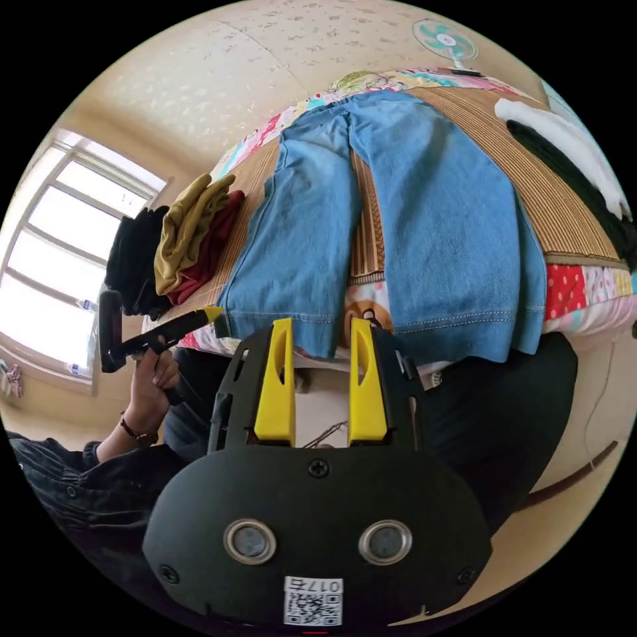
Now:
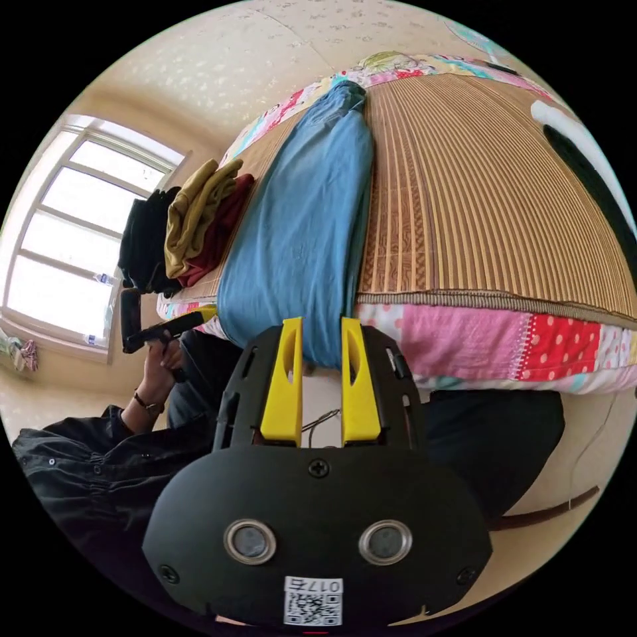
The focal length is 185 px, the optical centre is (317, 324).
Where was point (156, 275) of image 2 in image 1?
[144, 293]
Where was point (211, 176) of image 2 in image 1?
[205, 189]
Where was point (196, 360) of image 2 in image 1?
[191, 382]
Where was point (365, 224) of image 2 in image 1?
[367, 218]
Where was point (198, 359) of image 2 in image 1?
[192, 378]
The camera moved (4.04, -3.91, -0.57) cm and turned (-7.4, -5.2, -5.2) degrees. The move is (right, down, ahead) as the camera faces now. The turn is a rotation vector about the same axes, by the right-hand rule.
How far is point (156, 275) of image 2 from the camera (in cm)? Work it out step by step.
Same point in image 1: (144, 293)
Lens distortion: too large to triangulate
Estimated depth ≈ 45.4 cm
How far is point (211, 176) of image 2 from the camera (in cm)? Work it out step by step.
Same point in image 1: (205, 189)
Lens distortion: too large to triangulate
Estimated depth ≈ 30.2 cm
